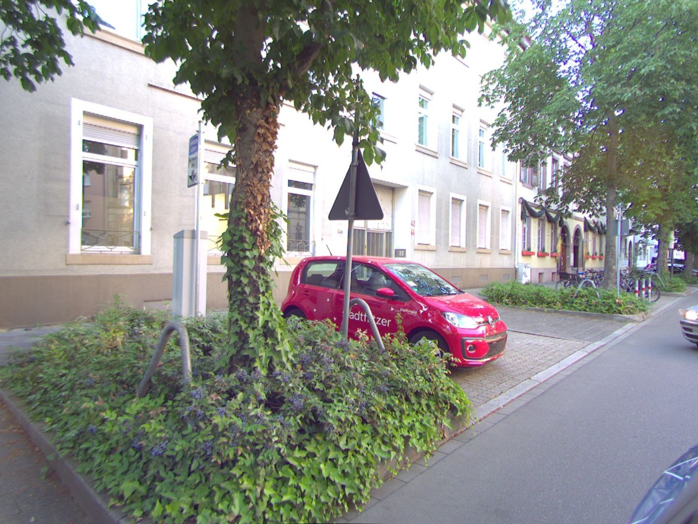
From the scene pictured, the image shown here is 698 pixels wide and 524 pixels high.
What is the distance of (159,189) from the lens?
8.52 meters

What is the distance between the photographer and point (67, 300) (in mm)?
7309

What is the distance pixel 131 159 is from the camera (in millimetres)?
8312

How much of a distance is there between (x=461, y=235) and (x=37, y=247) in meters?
15.2

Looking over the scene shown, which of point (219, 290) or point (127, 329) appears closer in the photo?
point (127, 329)

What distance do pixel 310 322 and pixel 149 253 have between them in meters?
3.82

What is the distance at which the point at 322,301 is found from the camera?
22.1ft

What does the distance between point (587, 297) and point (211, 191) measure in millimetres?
13358

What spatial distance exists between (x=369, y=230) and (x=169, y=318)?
958cm

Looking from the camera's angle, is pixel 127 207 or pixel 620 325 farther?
pixel 620 325

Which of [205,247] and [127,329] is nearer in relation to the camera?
[127,329]

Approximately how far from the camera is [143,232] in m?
8.33

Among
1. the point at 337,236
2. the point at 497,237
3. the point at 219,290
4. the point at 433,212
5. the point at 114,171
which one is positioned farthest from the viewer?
the point at 497,237

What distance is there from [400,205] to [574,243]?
20.6m

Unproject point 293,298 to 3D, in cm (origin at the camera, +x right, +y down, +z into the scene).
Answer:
(-91, 57, 707)

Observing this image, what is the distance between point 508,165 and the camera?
2227 cm

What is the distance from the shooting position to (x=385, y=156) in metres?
3.23

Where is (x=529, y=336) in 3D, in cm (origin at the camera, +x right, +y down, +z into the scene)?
(349, 138, 858)

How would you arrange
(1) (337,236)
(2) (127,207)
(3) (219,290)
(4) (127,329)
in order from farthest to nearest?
(1) (337,236) → (3) (219,290) → (2) (127,207) → (4) (127,329)

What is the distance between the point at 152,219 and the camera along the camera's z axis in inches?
334

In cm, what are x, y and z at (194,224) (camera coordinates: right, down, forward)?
(-1259, -295, 3464)

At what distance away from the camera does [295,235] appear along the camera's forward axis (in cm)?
1386

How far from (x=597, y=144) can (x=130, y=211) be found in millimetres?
14143
